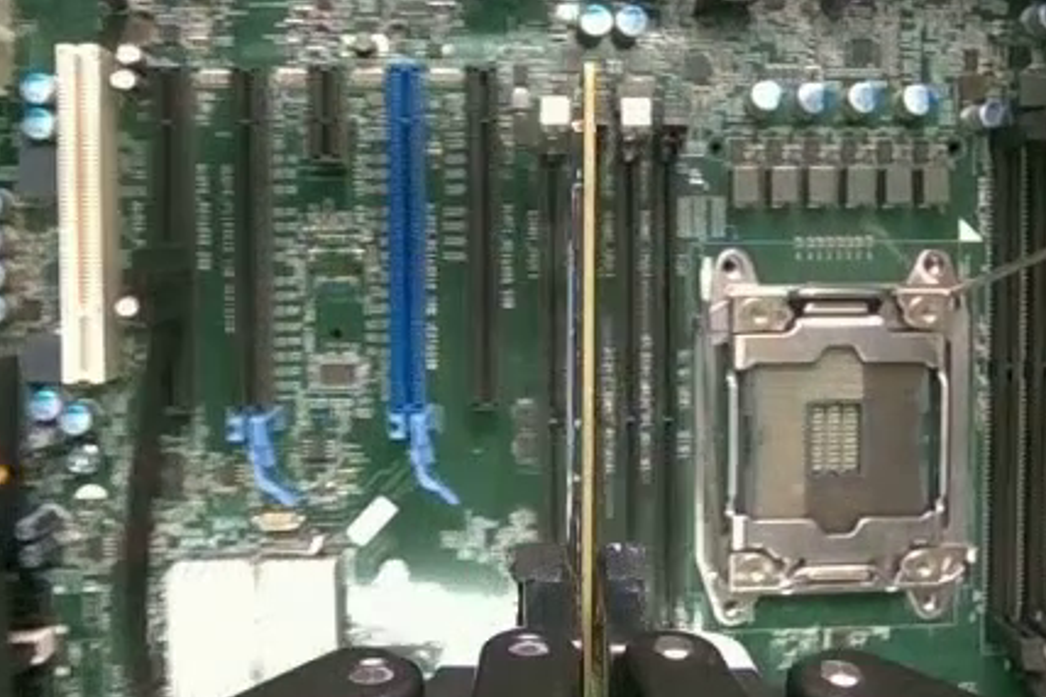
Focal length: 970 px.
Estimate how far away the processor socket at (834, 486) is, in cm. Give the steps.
True span ≈ 8.4 cm
Endpoints: (831, 288), (836, 593)
Span in the image = √((836 − 831)² + (593 − 288)²) = 305 px
Depth = focal length × true span / span in the image = 970 × 8.4 / 305 = 26.7 cm
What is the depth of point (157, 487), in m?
0.26
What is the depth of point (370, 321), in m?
0.26
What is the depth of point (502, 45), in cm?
26.0
